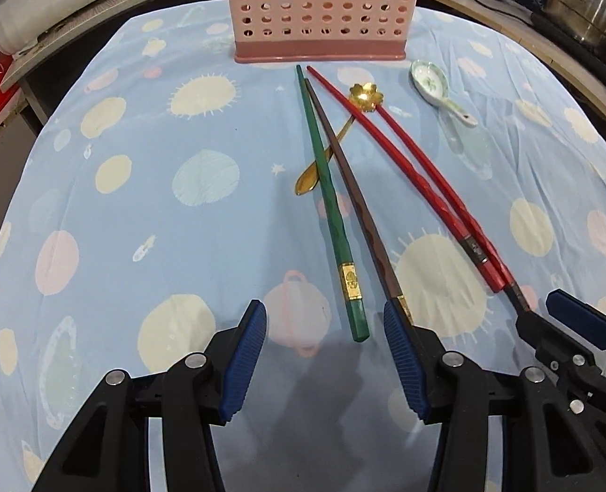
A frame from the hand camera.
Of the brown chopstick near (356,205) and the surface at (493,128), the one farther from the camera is the surface at (493,128).
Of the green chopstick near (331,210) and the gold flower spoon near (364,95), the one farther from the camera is the gold flower spoon.
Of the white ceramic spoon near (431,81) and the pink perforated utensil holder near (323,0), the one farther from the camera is the white ceramic spoon.
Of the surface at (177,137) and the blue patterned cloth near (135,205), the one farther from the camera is the surface at (177,137).
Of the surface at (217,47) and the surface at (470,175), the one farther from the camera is the surface at (217,47).
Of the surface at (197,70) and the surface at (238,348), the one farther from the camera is the surface at (197,70).
